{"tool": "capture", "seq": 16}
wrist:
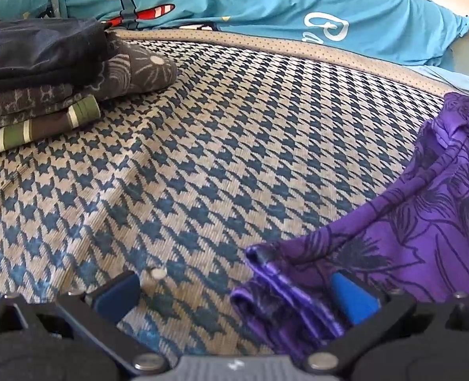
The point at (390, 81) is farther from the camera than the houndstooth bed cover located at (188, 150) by 16.6 centimeters.
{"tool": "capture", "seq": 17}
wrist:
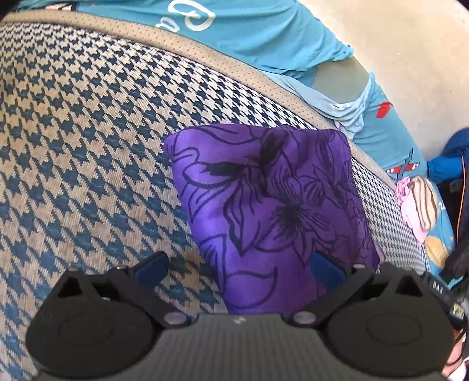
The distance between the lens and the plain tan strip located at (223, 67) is 29.5 centimeters.
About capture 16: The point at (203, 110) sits 29.2 centimeters from the camera.
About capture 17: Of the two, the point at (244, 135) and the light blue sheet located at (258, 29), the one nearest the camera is the point at (244, 135).
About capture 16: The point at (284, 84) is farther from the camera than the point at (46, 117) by 11.6 centimeters.
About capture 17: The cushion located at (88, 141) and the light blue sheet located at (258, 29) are 30.8 centimeters apart.
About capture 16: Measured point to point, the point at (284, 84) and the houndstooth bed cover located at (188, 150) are 17.9 centimeters apart.
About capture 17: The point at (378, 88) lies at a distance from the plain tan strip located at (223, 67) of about 38.0 centimeters.
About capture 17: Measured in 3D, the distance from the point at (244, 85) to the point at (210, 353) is 35.8 centimeters.
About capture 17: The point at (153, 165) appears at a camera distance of 17.8 centimeters.
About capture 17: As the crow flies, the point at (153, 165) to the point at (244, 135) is 8.3 centimeters.
